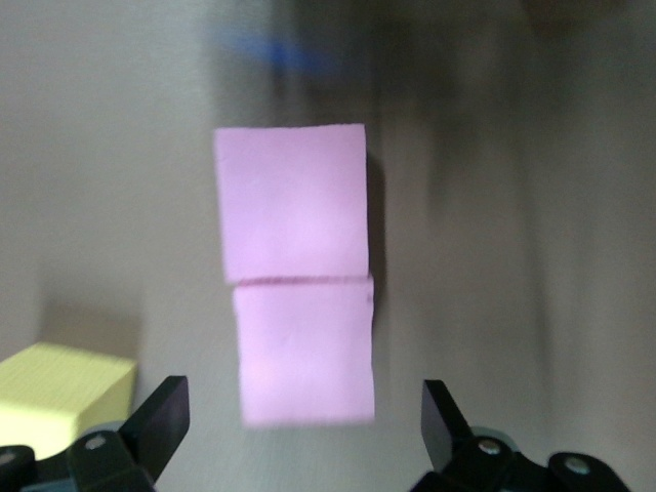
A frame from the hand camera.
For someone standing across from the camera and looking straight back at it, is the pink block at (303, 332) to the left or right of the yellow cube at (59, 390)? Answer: left
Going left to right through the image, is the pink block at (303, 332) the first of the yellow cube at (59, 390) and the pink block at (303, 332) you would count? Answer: no
